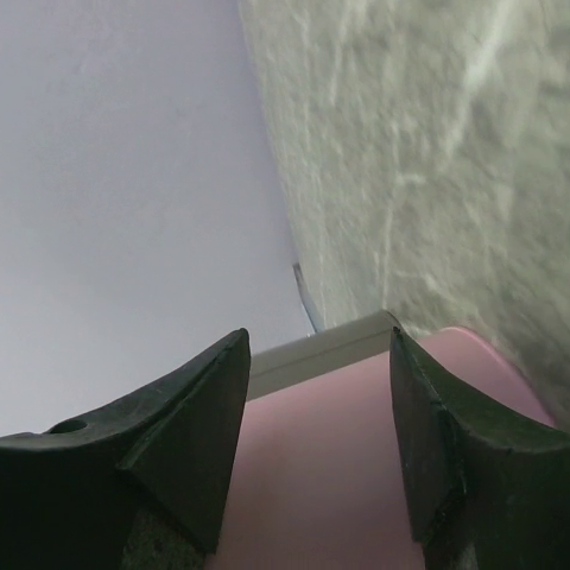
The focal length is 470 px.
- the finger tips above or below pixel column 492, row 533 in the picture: above
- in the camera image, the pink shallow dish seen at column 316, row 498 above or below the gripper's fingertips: below
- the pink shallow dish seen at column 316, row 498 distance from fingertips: 5 cm
